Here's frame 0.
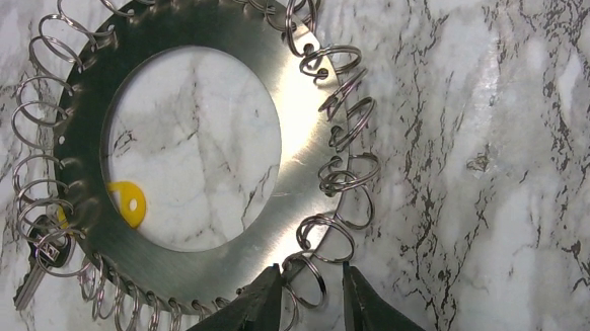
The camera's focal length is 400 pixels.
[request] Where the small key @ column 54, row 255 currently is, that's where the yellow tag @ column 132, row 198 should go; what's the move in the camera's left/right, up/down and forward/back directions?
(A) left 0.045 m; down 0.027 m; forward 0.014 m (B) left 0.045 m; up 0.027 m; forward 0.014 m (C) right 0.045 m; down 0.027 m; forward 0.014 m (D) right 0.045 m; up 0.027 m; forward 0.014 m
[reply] A
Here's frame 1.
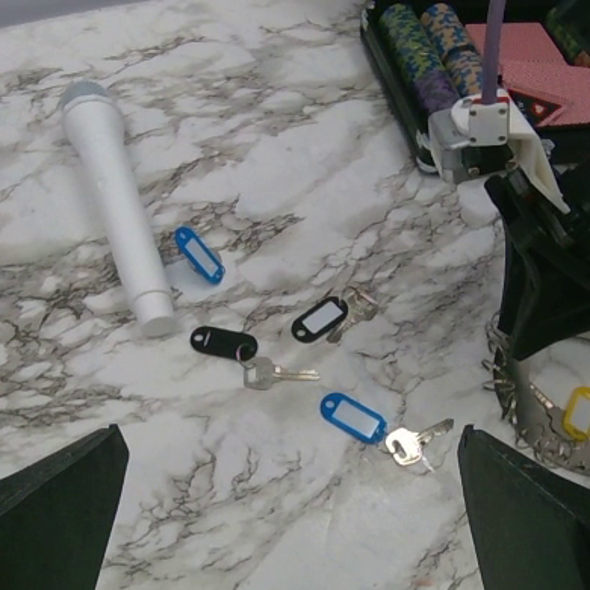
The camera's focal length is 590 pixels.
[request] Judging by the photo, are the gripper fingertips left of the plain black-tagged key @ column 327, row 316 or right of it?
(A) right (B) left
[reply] B
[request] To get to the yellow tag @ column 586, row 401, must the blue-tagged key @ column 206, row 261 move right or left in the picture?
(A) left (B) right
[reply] B
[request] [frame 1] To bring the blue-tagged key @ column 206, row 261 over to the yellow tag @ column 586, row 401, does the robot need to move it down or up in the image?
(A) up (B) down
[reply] B
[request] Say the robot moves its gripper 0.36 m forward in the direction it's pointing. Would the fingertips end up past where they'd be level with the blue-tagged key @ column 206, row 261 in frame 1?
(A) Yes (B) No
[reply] A
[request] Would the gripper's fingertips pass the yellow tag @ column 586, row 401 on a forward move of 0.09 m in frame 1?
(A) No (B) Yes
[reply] A
